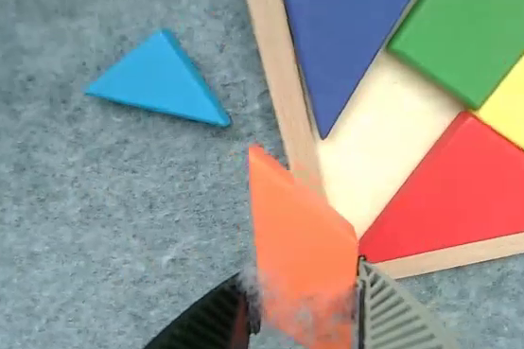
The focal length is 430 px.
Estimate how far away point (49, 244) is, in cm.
17.4
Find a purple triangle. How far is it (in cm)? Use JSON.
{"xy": [342, 36], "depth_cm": 12.8}
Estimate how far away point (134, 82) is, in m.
0.14
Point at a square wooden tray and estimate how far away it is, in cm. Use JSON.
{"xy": [280, 94], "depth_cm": 13.6}
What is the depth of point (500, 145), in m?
0.14
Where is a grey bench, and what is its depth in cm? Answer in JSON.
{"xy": [87, 225], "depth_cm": 17.0}
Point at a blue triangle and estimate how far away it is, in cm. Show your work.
Pixel: (162, 84)
Opposite edges: (156, 112), (173, 35)
Apparent size = √((173 - 156)² + (112 - 35)²) = 79 px
Actual size ≈ 2.4 cm
Depth = focal length · actual size / apparent size = 430 · 2.4 / 79 = 13.1 cm
